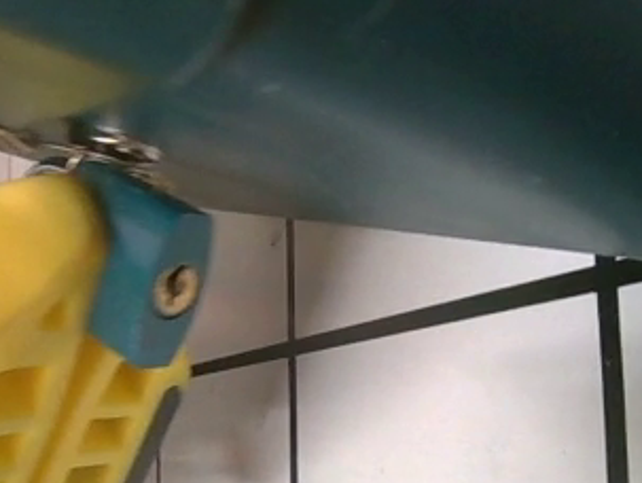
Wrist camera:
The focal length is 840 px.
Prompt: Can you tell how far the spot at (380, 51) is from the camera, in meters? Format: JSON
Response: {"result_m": 0.063}

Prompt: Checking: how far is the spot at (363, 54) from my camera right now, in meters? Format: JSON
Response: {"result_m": 0.063}

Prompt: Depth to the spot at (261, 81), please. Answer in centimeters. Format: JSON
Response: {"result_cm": 6.4}

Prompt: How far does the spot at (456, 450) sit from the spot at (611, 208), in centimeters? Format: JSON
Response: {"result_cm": 7.7}

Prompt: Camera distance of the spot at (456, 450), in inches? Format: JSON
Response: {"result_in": 5.9}

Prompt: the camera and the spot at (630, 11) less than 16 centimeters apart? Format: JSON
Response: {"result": true}

